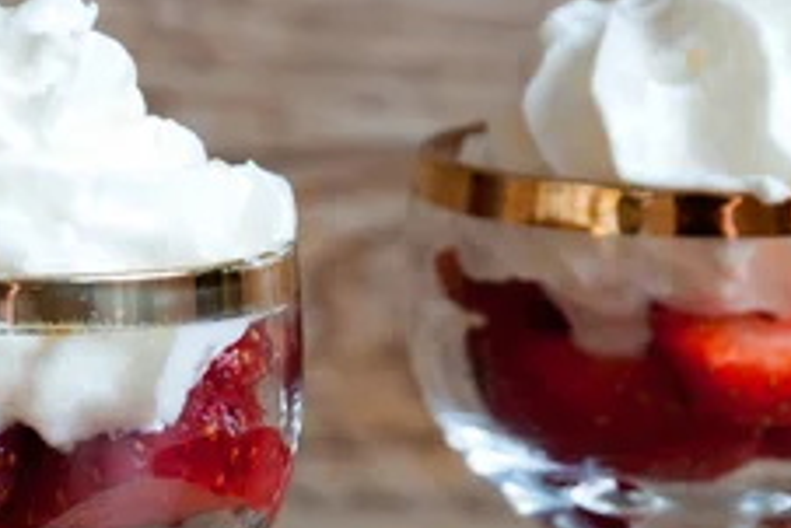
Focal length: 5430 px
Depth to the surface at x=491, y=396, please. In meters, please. About 0.74 m.
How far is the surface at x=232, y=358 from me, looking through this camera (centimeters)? About 65 cm.
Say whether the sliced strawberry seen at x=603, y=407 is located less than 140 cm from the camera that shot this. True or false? True.
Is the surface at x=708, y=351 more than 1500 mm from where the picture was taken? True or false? False.
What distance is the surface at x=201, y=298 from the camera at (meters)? About 0.64 m.
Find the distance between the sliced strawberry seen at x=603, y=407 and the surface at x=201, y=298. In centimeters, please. About 10 cm.
